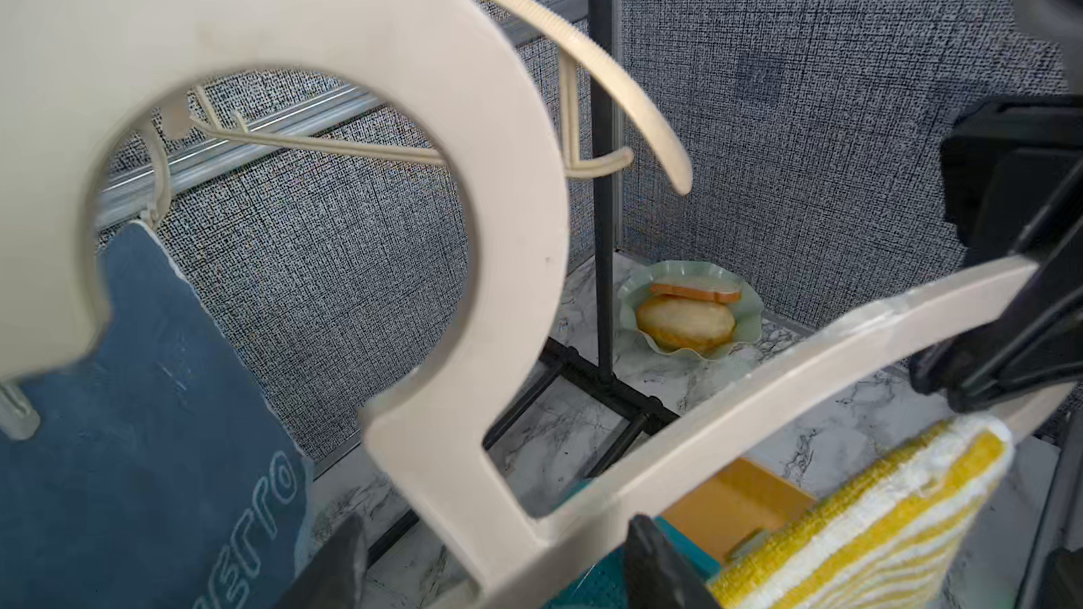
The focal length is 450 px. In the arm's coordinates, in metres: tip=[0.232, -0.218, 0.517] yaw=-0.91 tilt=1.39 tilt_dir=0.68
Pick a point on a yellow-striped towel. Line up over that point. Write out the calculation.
Yellow-striped towel: pixel (846, 573)
Going straight down, the gripper lands at: (488, 535)
Error right in the picture ≈ 0.098 m
Error up in the picture ≈ 0.012 m (measured parallel to the ground, though from here the point appears below the landing spot)
Picture right, in the arm's axes = (cos(yaw), sin(yaw)) = (cos(-0.91), sin(-0.91)) = (0.614, -0.790)
Picture up, in the arm's axes = (-sin(yaw), cos(yaw)) = (0.790, 0.614)
Move = error right × picture right + error up × picture up = 0.098 × (0.614, -0.790) + 0.012 × (0.790, 0.614) = (0.070, -0.070) m
Target = tip + move = (0.232, -0.218) + (0.070, -0.070) = (0.302, -0.288) m
Length of the move = √(0.070² + (-0.070)²) = 0.099 m
Lined up to begin with (within 0.02 m)? 0.099 ≥ 0.02, so no
